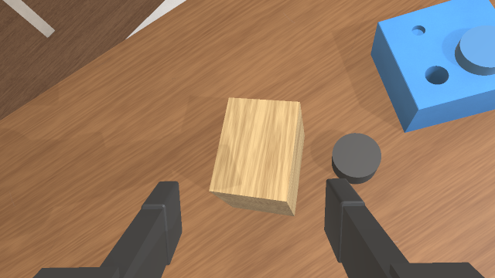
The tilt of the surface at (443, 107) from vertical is 0°.
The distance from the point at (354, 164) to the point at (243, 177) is 8.7 centimeters.
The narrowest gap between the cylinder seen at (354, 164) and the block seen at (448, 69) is 3.0 centimeters.
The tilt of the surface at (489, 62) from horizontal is 1°.
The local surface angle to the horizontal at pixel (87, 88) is 0°.
